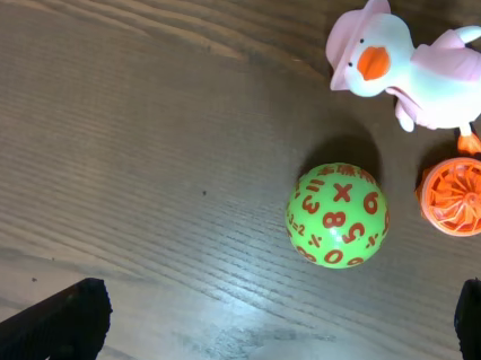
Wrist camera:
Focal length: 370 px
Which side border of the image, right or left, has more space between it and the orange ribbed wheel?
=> left
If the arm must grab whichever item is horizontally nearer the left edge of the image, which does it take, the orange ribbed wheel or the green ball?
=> the green ball
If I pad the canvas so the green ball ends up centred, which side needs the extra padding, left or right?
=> right
